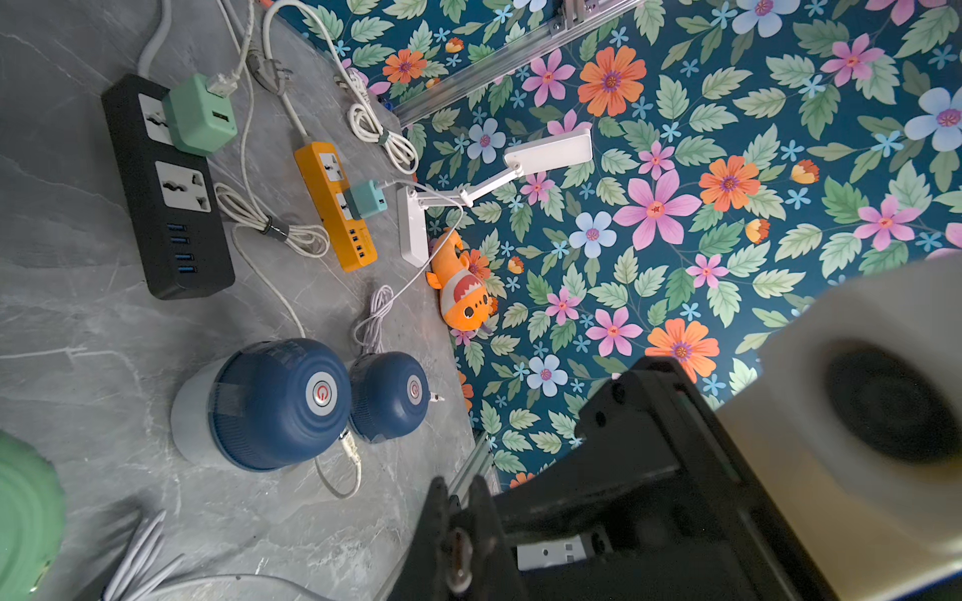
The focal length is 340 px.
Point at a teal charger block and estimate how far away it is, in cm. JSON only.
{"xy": [202, 123], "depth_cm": 25.4}
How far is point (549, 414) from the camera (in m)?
0.78
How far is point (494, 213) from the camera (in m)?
0.77
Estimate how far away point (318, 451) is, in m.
0.24
